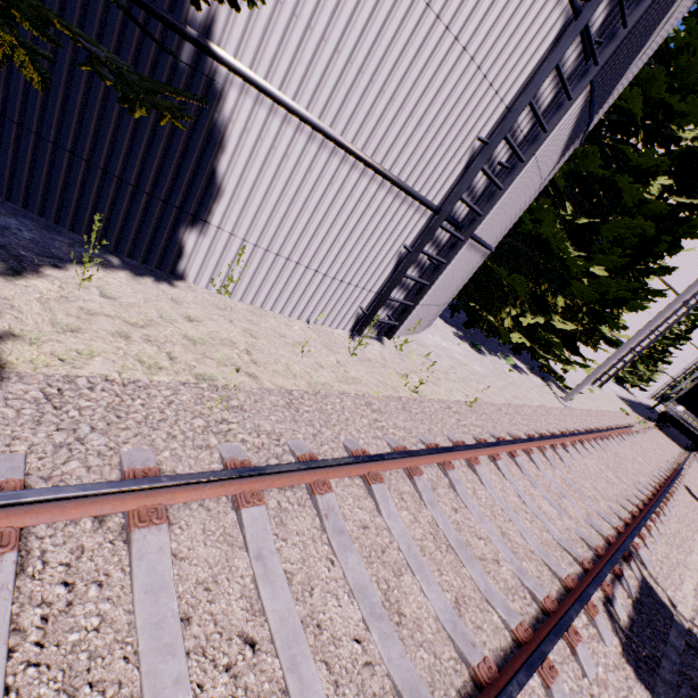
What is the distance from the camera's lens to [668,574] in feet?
22.4

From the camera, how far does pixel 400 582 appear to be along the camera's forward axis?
3286 mm

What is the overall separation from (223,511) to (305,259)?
4.04m

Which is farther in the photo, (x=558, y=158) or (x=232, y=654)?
(x=558, y=158)

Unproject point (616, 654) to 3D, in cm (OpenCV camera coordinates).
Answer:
(307, 350, 426)

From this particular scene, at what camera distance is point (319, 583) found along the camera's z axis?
2.85m

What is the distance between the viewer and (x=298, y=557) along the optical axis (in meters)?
2.92

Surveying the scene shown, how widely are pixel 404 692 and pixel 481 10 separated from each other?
695cm

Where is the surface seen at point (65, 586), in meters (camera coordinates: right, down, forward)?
(-1.57, 1.32, 2.01)

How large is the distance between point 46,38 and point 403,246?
5.04 m

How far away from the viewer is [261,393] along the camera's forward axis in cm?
436

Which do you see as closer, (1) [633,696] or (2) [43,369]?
(2) [43,369]

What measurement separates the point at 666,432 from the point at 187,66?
29.1 m

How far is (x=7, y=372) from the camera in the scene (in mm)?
2868

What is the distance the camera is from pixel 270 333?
18.6 feet

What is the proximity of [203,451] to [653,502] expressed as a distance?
35.7ft

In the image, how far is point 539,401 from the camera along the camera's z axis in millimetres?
11662

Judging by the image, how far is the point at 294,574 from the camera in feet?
9.21

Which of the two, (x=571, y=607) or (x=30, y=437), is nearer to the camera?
(x=30, y=437)

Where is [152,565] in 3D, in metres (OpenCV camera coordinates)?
(-1.23, 1.35, 2.28)

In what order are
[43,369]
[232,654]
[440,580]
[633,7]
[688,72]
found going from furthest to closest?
[688,72] > [633,7] > [440,580] > [43,369] > [232,654]

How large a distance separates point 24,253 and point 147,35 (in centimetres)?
273

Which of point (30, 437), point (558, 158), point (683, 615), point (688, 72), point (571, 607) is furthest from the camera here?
point (688, 72)
